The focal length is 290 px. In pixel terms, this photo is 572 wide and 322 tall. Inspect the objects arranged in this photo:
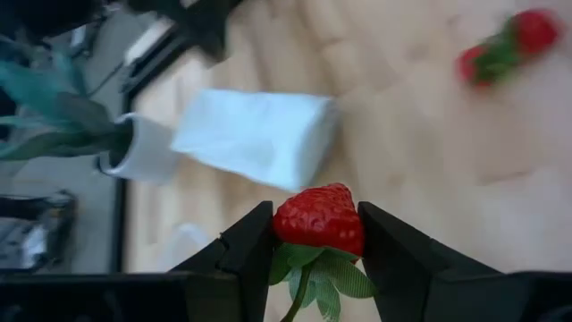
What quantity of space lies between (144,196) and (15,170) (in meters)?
5.003

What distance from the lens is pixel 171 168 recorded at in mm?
449

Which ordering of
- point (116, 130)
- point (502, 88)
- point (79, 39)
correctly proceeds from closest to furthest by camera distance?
1. point (502, 88)
2. point (116, 130)
3. point (79, 39)

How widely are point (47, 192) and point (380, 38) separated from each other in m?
3.892

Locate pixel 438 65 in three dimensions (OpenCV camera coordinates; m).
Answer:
(0.138, -0.090, 0.265)

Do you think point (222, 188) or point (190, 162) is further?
point (190, 162)

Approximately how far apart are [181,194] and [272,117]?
0.635 feet

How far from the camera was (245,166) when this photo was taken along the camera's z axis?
0.336 metres

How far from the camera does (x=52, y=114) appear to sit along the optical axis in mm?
385

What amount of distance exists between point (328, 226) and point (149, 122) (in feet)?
1.378

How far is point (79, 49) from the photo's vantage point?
11.685 ft

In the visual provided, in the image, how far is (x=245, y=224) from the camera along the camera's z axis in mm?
84

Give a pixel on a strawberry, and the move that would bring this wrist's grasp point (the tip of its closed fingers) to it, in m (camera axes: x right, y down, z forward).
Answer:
(321, 219), offset (0.000, -0.002, -0.020)

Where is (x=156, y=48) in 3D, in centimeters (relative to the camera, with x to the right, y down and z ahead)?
(-27.0, -23.5, 58.9)

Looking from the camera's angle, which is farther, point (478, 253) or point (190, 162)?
point (190, 162)

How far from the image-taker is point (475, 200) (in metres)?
0.219

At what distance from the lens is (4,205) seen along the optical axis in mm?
2591

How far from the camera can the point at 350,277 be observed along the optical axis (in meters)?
0.090
